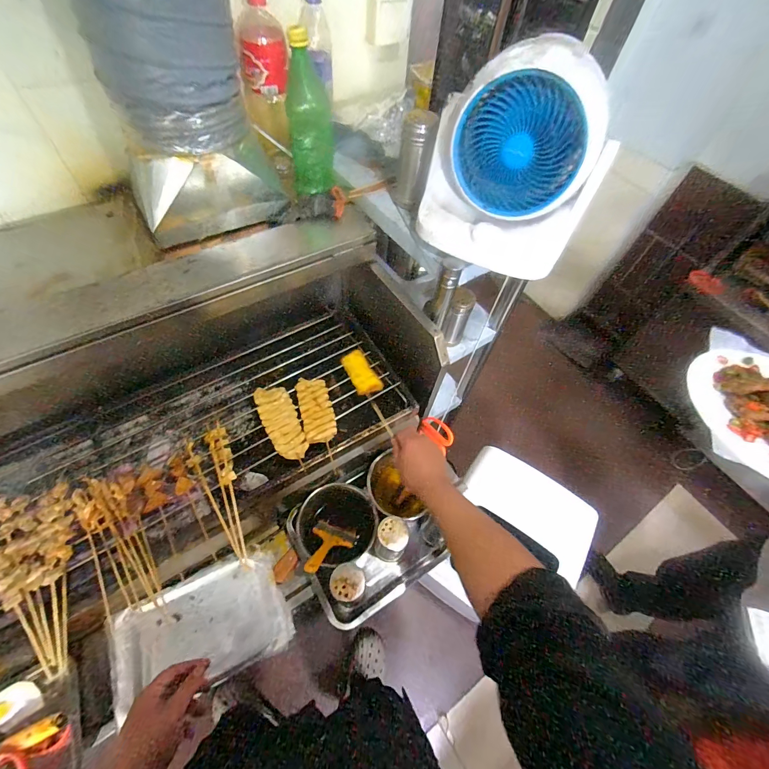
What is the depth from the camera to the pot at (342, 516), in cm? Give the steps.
Edge pixels: (334, 483), (334, 567)
Actual size parallel to the image plane ≈ 18.4 cm
Apparent size = 567 - 483 = 84 px
Focal length ≈ 360 px
Depth = focal length · actual size / apparent size = 360 · 18.4 / 84 = 78.9 cm
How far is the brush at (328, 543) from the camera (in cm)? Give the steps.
Edge pixels: (328, 522), (309, 574)
Actual size parallel to the image plane ≈ 11.3 cm
Apparent size = √((328 - 309)² + (574 - 522)²) = 55 px
Depth = focal length · actual size / apparent size = 360 · 11.3 / 55 = 74.0 cm
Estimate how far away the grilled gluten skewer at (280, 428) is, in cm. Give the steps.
Edge pixels: (270, 387), (296, 461)
Actual size parallel to the image plane ≈ 15.2 cm
Apparent size = √((296 - 270)² + (461 - 387)²) = 78 px
Depth = focal length · actual size / apparent size = 360 · 15.2 / 78 = 70.2 cm
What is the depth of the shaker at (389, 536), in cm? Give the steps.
Edge pixels: (391, 516), (391, 561)
Actual size parallel to the image plane ≈ 9.3 cm
Apparent size = 561 - 516 = 45 px
Depth = focal length · actual size / apparent size = 360 · 9.3 / 45 = 74.4 cm
